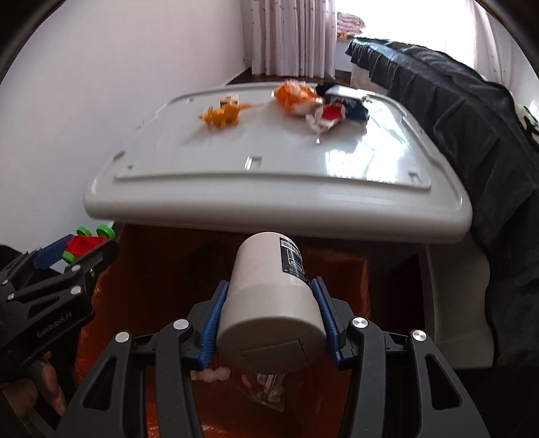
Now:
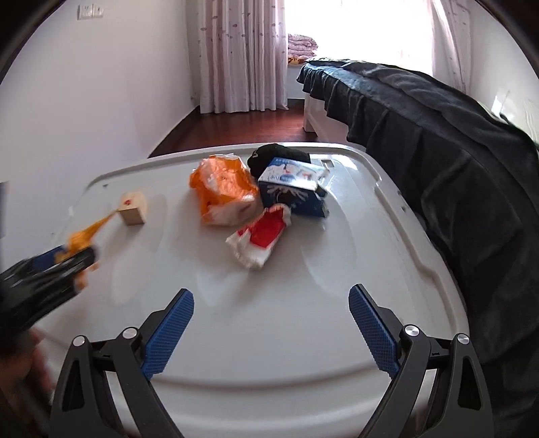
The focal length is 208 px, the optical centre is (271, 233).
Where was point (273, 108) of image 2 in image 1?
[321, 77]
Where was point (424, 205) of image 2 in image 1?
[435, 130]
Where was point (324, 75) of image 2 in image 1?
[370, 49]
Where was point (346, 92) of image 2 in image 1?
[387, 63]
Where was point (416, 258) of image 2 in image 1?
[428, 154]
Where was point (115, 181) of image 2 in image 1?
[201, 97]
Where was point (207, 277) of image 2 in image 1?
[291, 134]
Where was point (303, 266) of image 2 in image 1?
[353, 138]
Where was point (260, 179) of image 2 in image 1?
[326, 93]
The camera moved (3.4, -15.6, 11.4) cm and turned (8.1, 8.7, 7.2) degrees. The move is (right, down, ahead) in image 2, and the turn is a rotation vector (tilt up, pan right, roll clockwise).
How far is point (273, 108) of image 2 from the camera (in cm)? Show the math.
In image 1: (321, 77)
Lens distortion: too large to triangulate
Depth by eye: about 168.0 cm
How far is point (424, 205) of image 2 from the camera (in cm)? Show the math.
In image 1: (435, 130)
Lens distortion: too large to triangulate
Depth by eye: about 24.1 cm
